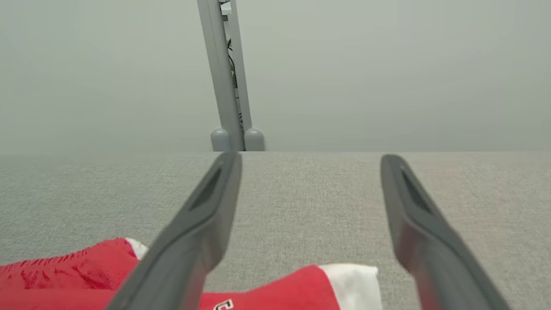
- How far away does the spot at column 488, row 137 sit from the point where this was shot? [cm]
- 63.3 cm.
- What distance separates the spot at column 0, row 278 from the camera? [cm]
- 22.2 cm.
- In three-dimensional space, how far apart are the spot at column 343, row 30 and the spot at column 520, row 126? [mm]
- 377 mm.
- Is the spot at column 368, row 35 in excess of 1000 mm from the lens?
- No.
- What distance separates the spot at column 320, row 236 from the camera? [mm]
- 271 mm.
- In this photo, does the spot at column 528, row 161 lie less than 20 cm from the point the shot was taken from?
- No.
